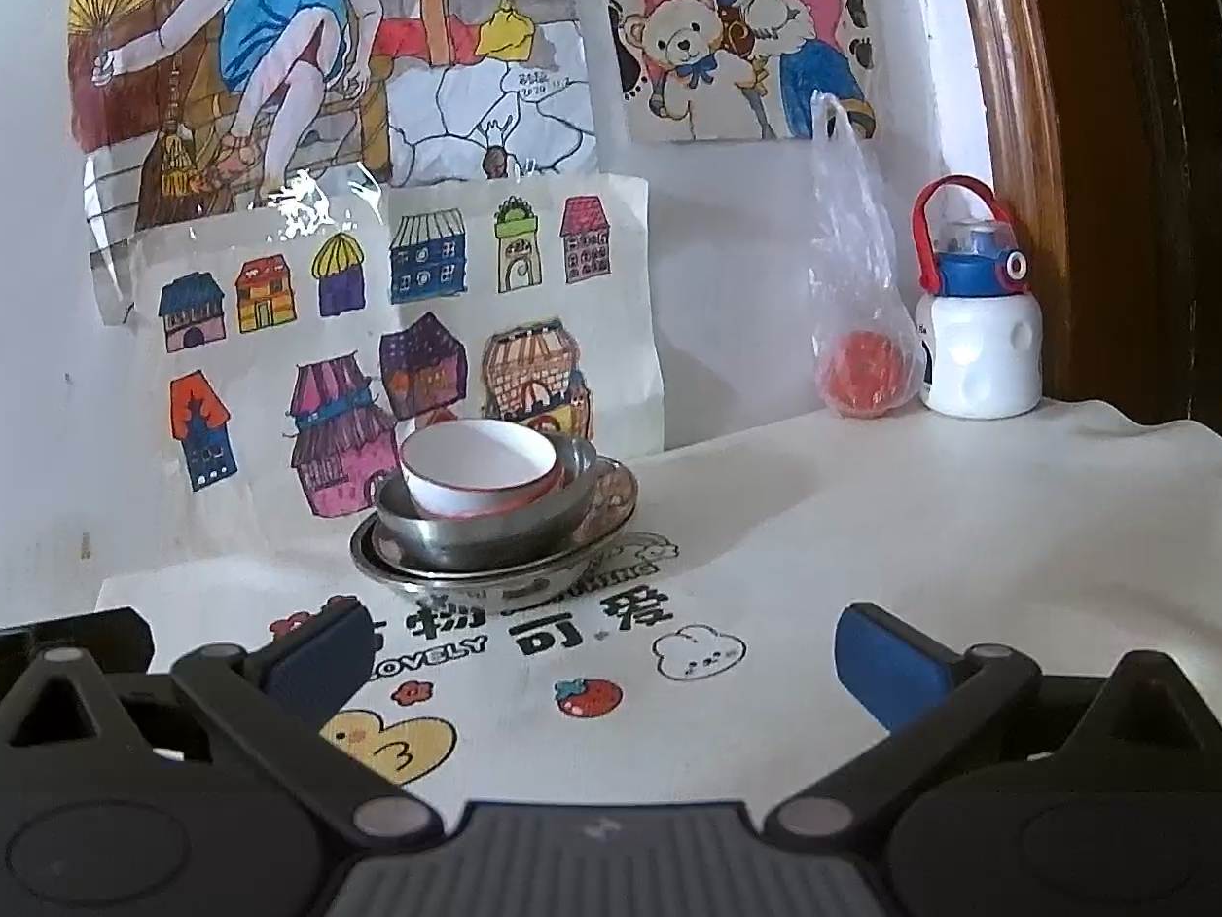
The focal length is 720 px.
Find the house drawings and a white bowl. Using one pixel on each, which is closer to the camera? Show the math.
House drawings: pixel (403, 342), depth ~ 47.3 cm
White bowl: pixel (483, 468), depth ~ 39.7 cm
Compare the depths: 39.7 < 47.3
Answer: white bowl
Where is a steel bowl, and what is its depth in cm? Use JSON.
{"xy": [490, 527], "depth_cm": 34.7}
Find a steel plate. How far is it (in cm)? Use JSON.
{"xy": [597, 527], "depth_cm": 38.0}
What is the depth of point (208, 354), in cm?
42.9
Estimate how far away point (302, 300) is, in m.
0.445
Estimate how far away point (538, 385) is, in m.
0.520
